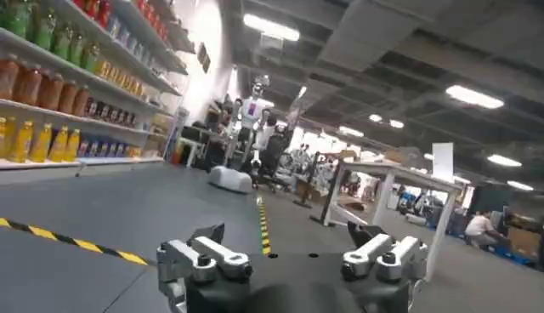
I want to know how far the point at (236, 84) is from the camera. approx. 624 centimeters
For this image, determine the depth of the point at (241, 82). approx. 626 centimeters
How much distance lies between the point at (241, 82) and the point at (236, 84), point to point? approx. 13 centimeters
